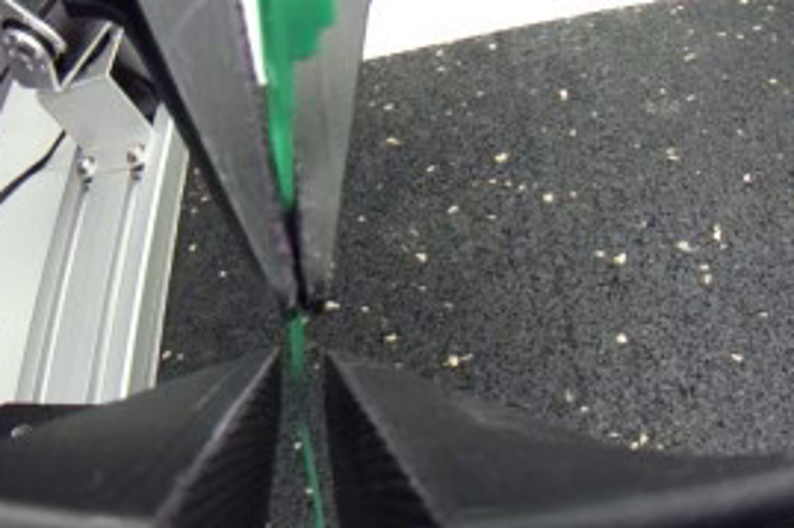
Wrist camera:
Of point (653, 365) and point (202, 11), point (202, 11) is higher.
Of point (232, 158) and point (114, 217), point (232, 158) is higher.
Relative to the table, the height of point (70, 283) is 0.027 m.
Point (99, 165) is 0.033 m above the table.
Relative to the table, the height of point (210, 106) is 0.241 m.
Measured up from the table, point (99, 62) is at 0.088 m.
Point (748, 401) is 0.000 m above the table.
